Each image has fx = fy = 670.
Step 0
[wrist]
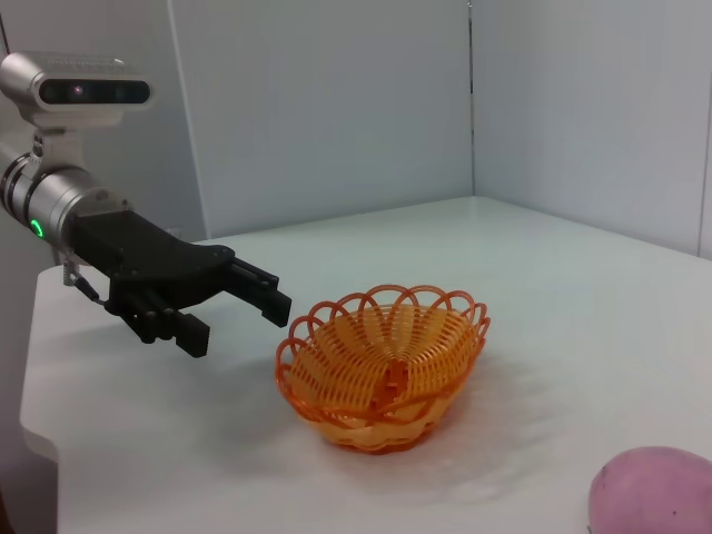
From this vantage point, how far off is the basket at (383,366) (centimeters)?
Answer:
Its depth is about 42.1 centimetres.
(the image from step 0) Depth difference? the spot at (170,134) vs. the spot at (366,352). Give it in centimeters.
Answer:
My estimate is 66.4 centimetres.
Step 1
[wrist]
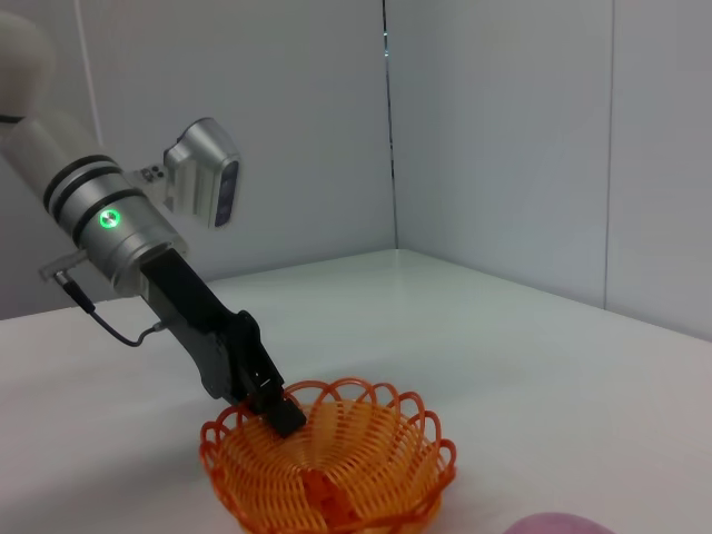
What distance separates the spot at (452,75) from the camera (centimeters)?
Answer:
Approximately 84.5 centimetres.
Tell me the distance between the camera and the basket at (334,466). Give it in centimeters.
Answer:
38.9 centimetres from the camera.
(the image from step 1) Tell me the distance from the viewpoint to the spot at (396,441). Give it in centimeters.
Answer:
About 39.7 centimetres from the camera.
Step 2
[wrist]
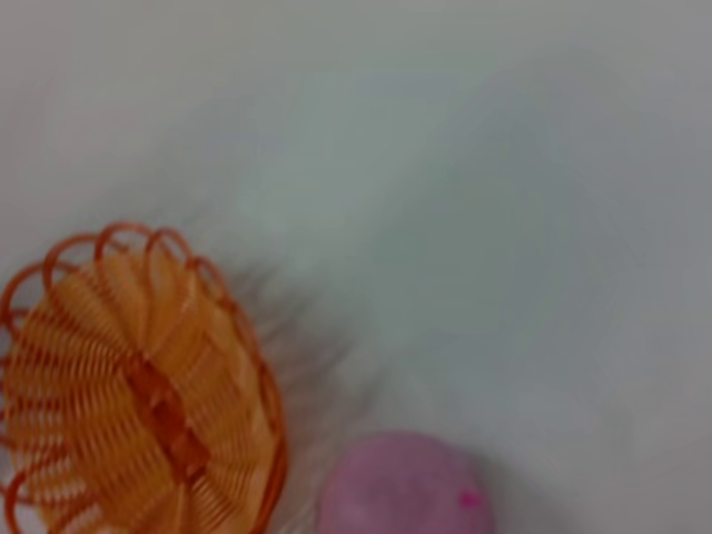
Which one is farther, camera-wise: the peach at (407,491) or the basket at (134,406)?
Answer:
The basket is the farther one.
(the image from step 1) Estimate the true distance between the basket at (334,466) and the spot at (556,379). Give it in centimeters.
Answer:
I'd say 21.1 centimetres.
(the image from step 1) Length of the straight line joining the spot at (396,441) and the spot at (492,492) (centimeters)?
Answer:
About 6.0 centimetres apart.
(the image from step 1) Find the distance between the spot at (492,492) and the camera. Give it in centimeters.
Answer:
About 37.7 centimetres.
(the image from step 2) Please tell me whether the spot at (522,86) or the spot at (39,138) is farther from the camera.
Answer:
It's the spot at (39,138).
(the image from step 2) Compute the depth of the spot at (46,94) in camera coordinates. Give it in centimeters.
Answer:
Approximately 45.6 centimetres.
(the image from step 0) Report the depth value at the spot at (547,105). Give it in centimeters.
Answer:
I'd estimate 82.2 centimetres.
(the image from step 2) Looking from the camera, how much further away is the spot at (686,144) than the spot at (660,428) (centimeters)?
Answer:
Just about 5.2 centimetres.
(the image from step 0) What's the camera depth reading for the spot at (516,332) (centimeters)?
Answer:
The spot at (516,332) sits about 50.7 centimetres away.
